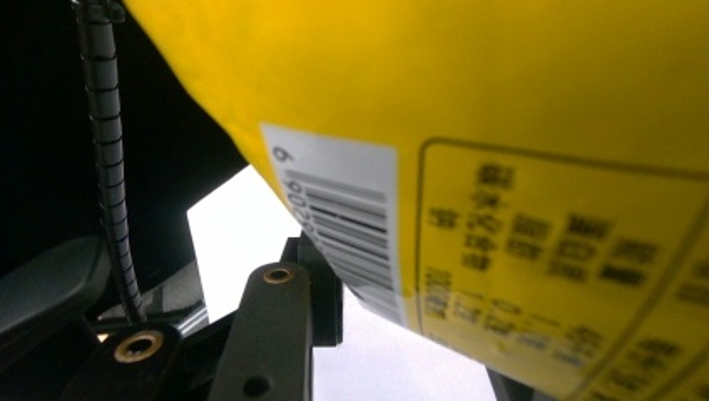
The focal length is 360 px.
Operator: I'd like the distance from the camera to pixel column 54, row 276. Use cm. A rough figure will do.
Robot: Roughly 26 cm
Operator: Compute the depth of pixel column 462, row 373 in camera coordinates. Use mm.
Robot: Roughly 184 mm
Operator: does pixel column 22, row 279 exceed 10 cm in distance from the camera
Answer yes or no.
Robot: Yes
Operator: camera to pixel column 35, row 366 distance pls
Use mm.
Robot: Roughly 266 mm
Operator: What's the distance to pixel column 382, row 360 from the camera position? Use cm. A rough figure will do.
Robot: Roughly 21 cm
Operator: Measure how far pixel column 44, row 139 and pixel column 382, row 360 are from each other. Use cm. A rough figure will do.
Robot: Roughly 85 cm
